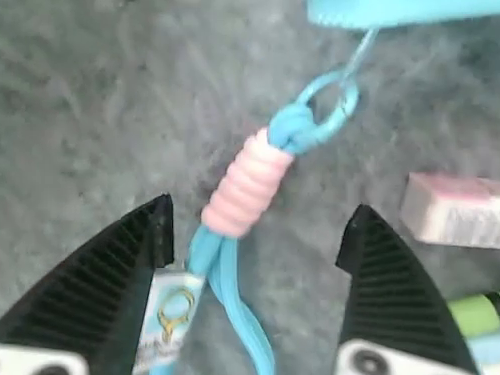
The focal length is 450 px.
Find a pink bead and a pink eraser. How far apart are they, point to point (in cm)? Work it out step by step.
Pink bead: pixel (248, 183), depth: about 13.6 cm
Pink eraser: pixel (466, 211), depth: about 13.3 cm
Offset in the image plane: about 6.4 cm
Depth offset = 13.6 - 13.3 = 0.3 cm
Straight-line distance = sqrt(offset in the image plane^2 + depth offset^2) = sqrt(6.4^2 + 0.3^2) = 6.4 cm
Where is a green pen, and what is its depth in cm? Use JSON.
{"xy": [486, 310], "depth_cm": 15.0}
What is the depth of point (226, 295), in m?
0.152
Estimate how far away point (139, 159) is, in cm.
14.1
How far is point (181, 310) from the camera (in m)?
0.149
